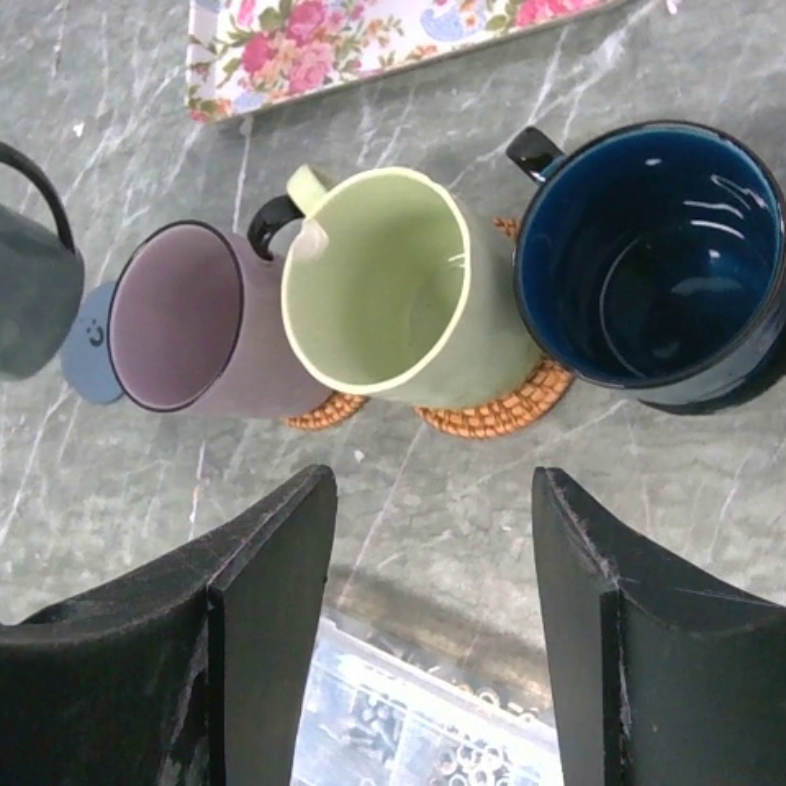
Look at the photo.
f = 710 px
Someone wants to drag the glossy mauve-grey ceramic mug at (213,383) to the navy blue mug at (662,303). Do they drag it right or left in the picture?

right

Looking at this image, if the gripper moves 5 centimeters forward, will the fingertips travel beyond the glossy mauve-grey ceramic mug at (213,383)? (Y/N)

N

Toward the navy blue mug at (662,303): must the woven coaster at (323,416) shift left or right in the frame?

right

